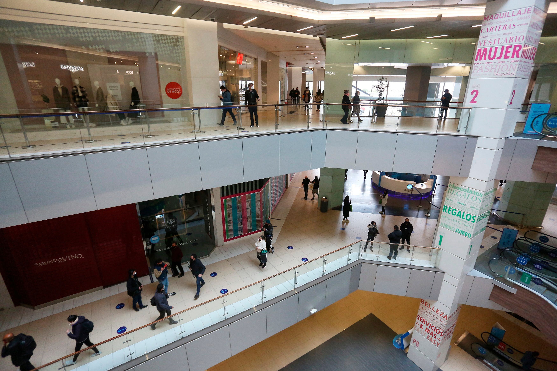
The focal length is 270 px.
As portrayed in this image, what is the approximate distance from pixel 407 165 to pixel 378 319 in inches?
305

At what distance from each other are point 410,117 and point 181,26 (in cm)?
867

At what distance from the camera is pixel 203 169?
7734 millimetres

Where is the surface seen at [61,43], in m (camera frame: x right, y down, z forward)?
(-6.76, -4.45, 8.38)

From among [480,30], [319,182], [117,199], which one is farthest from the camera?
[319,182]

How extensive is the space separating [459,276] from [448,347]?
13.0 feet

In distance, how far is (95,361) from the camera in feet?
19.0

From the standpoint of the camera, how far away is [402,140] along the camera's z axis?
905cm

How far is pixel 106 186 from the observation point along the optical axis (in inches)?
259

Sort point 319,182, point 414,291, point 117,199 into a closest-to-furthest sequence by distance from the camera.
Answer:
point 117,199, point 414,291, point 319,182

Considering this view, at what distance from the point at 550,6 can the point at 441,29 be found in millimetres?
2883

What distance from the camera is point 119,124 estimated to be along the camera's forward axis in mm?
6770

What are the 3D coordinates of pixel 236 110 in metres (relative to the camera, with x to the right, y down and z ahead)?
(-1.24, -2.24, 7.98)

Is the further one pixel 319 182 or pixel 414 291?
pixel 319 182

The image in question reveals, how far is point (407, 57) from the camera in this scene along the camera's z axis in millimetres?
12477

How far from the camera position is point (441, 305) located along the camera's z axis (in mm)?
10031

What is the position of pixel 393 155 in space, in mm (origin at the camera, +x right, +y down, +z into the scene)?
(3990, -1045, 9273)

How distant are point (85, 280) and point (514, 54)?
13.8m

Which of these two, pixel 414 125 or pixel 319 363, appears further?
pixel 319 363

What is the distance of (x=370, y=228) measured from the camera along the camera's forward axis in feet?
34.6

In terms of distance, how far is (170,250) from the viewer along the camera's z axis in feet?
32.0

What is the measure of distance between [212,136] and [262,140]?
163 cm
